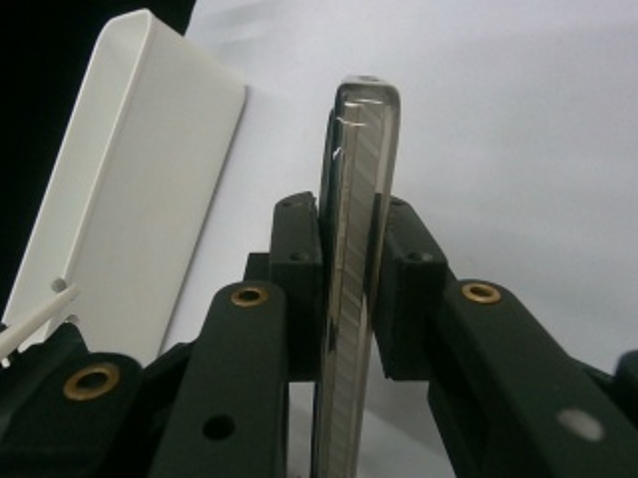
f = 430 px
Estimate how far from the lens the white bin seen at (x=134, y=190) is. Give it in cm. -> About 30.3 cm.
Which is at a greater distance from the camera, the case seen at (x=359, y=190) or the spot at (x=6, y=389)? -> The spot at (x=6, y=389).
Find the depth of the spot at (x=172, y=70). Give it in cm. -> About 29.9 cm.
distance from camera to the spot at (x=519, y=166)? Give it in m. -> About 0.201 m.
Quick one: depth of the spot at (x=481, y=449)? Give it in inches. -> About 2.5 in.
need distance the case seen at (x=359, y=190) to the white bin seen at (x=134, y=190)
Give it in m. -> About 0.258 m.
